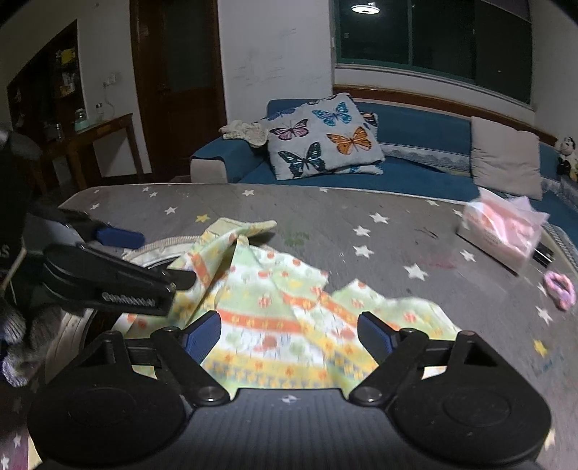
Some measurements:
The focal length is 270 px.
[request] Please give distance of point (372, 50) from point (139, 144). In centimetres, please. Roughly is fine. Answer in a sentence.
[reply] Between point (372, 50) and point (139, 144), the distance is 230 centimetres.
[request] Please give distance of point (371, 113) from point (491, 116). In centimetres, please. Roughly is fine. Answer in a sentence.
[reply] Between point (371, 113) and point (491, 116), the distance is 119 centimetres.
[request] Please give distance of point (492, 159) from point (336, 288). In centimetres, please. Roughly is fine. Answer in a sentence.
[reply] Between point (492, 159) and point (336, 288), the distance is 170 centimetres.
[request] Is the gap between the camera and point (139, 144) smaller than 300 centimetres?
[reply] Yes.
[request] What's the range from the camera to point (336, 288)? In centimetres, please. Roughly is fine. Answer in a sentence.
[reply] The distance from the camera to point (336, 288) is 28 centimetres.
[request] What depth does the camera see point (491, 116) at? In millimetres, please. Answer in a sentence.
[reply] The camera is separated from point (491, 116) by 1533 millimetres.
